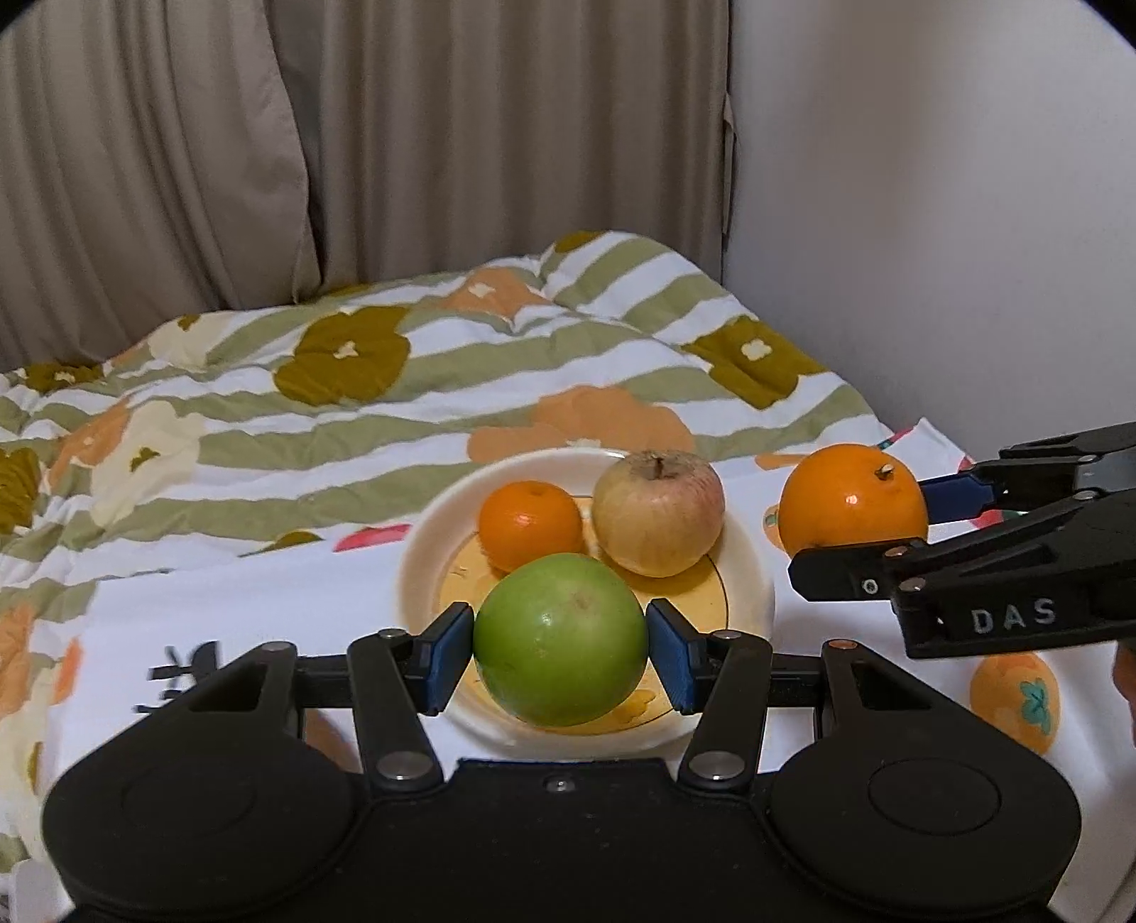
To remove the large orange at <850, 500> from the shot by discarding one half, left or right, which half goes?
Right.
Does the large orange at <850, 500> come before or after the image centre in a right-to-left scan?
Before.
If someone denied that the pale apple at <658, 520> is nearer the camera than the green apple at <559, 637>, would they be right or wrong?
Right.
